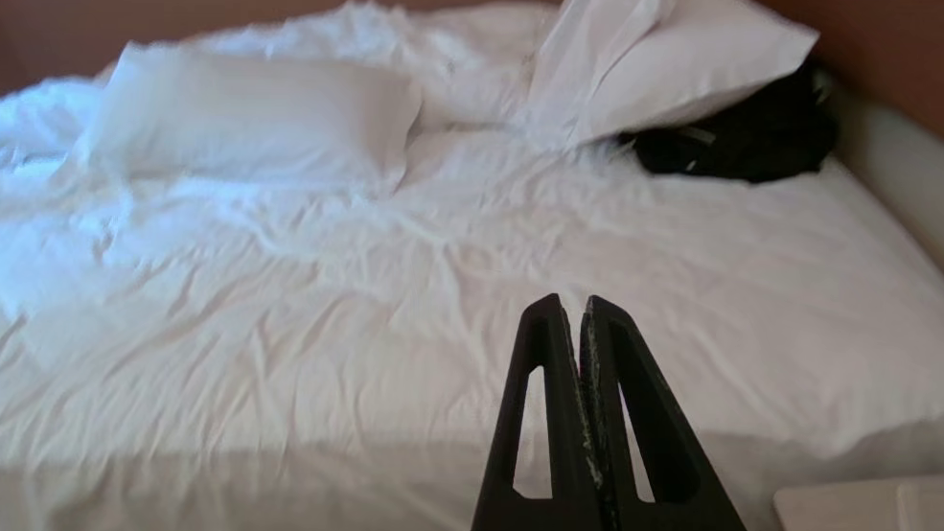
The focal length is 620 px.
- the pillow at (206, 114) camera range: 136.2 centimeters
